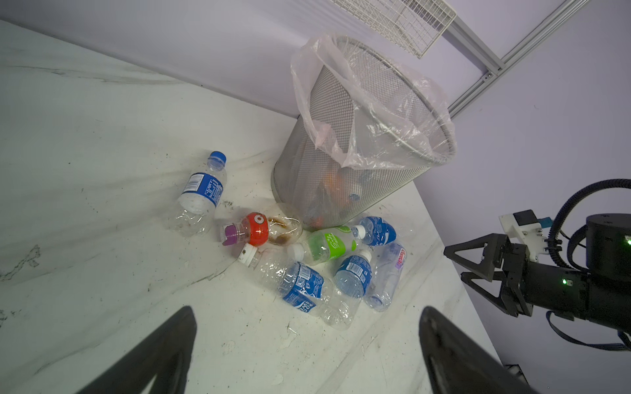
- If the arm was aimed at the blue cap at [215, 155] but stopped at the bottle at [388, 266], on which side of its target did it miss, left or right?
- Right
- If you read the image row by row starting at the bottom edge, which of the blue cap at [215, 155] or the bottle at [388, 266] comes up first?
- The bottle
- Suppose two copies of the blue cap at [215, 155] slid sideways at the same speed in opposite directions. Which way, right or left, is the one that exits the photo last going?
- Right
